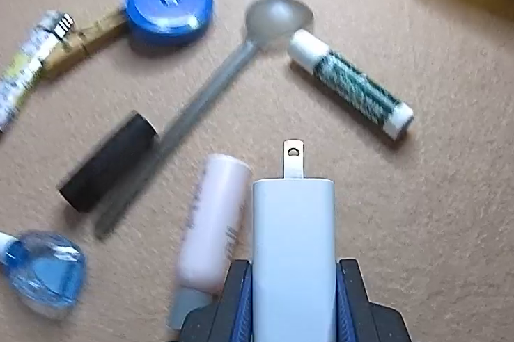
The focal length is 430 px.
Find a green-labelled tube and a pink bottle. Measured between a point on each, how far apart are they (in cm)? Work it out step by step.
Green-labelled tube: at (350, 84), depth: about 19.6 cm
Pink bottle: at (214, 229), depth: about 16.2 cm
Difference in the image plane: about 8.4 cm
Depth difference = 19.6 - 16.2 = 3.4 cm
Straight-line distance = sqrt(difference in the image plane^2 + depth difference^2) = sqrt(8.4^2 + 3.4^2) = 9.1 cm
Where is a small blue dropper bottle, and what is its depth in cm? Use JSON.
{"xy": [40, 267], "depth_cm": 16.4}
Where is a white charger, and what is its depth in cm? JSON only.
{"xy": [294, 256], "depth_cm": 10.9}
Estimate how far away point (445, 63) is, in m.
0.221
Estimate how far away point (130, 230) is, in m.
0.179
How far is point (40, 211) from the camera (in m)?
0.181
